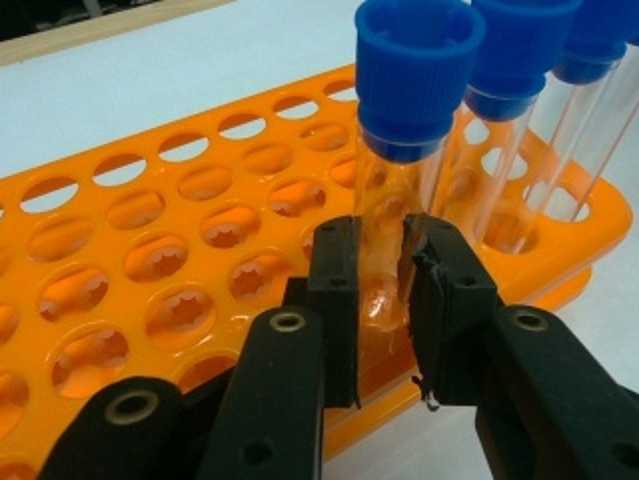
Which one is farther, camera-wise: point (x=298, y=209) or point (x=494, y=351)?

That's point (x=298, y=209).

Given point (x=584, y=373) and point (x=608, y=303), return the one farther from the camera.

The farther one is point (x=608, y=303).

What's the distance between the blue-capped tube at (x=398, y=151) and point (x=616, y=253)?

About 6.5 inches apart.

